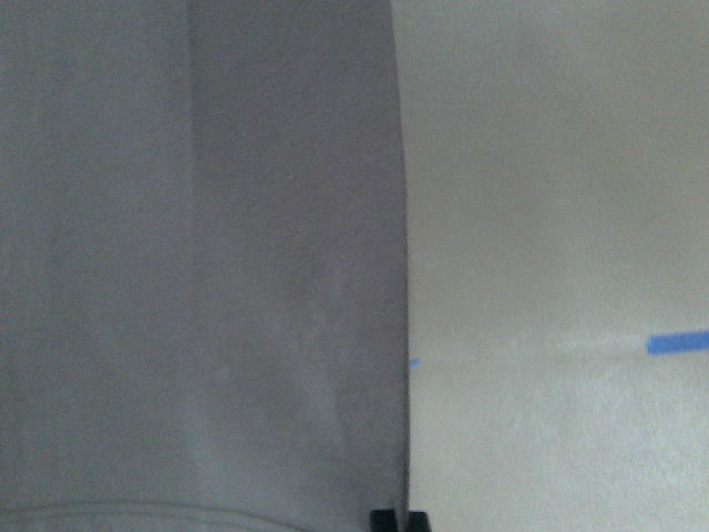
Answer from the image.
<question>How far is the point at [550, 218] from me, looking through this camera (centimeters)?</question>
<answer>around 25.7 centimeters</answer>
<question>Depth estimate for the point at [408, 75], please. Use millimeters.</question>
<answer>around 261 millimeters</answer>
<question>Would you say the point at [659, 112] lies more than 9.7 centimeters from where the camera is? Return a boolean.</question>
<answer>true</answer>
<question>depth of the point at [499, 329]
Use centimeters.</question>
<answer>around 27.2 centimeters</answer>
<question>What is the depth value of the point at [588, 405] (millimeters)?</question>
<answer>around 266 millimeters</answer>
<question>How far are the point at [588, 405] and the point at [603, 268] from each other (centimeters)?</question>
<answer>around 7.2 centimeters</answer>
